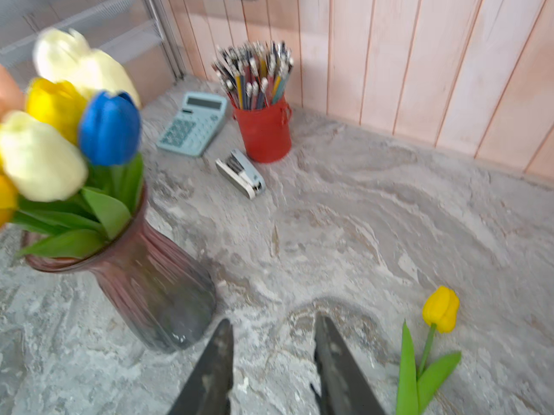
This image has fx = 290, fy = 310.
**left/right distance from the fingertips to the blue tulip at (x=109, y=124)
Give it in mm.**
left by 97

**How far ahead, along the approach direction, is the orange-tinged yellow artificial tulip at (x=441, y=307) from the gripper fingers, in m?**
0.160

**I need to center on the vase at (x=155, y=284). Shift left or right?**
left

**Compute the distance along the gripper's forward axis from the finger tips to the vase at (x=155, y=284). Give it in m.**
0.142

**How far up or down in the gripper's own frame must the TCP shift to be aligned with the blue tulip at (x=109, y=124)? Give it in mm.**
up by 36

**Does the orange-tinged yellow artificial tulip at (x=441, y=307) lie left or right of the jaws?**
right

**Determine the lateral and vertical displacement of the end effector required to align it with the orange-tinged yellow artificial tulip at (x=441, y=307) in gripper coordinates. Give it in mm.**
right by 180 / down by 180

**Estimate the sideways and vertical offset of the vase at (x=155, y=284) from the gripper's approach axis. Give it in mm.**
left by 121 / down by 130

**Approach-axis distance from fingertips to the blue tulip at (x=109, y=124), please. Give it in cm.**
9.5

